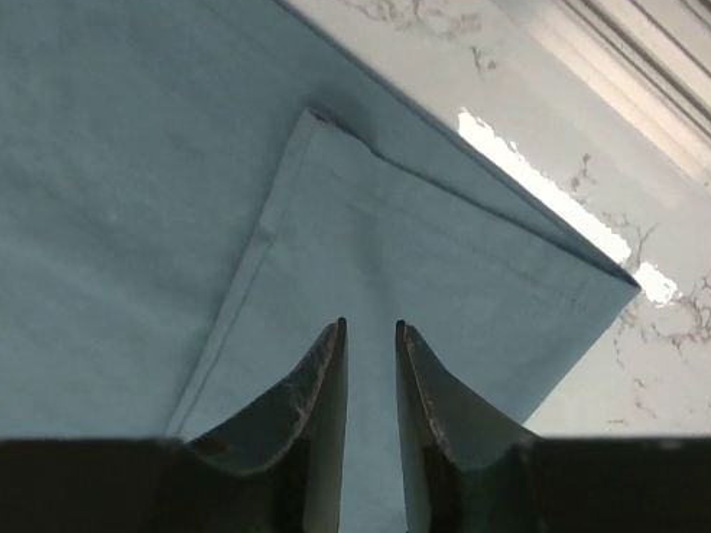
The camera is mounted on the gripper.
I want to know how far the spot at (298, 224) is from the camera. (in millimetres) 235
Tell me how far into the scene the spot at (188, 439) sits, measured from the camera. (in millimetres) 277
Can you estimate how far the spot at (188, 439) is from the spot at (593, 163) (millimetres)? 222
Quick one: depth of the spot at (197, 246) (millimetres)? 243
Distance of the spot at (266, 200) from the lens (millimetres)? 233
